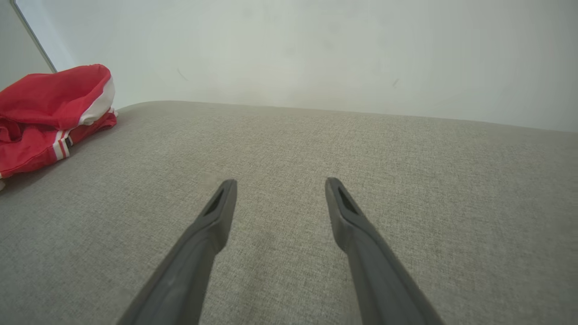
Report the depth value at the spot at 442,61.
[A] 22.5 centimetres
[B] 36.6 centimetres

B

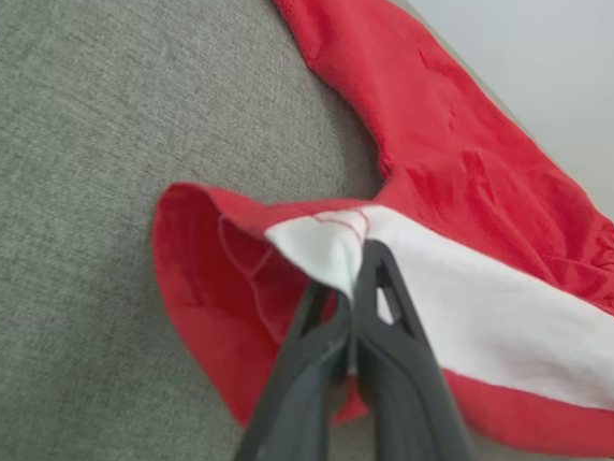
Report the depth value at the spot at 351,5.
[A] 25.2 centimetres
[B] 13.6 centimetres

A

